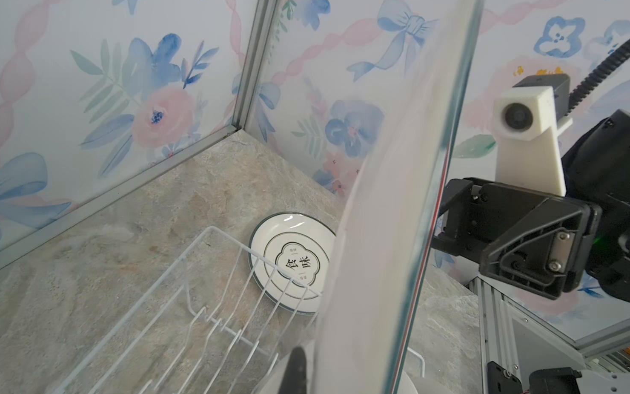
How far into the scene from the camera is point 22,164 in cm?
35.7

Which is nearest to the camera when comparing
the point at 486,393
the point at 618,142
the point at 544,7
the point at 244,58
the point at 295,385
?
the point at 295,385

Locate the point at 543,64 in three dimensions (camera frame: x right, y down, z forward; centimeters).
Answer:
(38.2, -20.7, 47.4)

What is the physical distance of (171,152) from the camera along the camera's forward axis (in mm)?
606

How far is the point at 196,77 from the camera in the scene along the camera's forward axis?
1.826 feet

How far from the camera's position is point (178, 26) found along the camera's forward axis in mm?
457

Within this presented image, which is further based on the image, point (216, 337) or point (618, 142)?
point (216, 337)

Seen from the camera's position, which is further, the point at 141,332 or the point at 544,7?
the point at 544,7

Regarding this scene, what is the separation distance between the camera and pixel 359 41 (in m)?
0.579

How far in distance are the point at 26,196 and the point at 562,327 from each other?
109.0 cm

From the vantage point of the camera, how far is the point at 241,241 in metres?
0.514

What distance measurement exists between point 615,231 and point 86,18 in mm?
567

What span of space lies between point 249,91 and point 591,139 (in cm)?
65.1

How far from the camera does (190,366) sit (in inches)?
14.46

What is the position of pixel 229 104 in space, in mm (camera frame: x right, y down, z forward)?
(-212, -213, 711)

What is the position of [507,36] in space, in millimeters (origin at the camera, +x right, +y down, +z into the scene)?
(324, -252, 478)

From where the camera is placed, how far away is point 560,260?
7.80 inches

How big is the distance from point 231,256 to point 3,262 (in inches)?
11.16

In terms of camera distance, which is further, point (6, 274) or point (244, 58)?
point (244, 58)

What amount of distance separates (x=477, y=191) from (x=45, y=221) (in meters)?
0.567

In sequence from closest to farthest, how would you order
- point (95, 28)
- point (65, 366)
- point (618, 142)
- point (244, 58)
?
1. point (618, 142)
2. point (65, 366)
3. point (95, 28)
4. point (244, 58)

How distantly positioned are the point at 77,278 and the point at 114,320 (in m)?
0.076

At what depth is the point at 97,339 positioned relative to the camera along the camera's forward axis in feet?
1.145
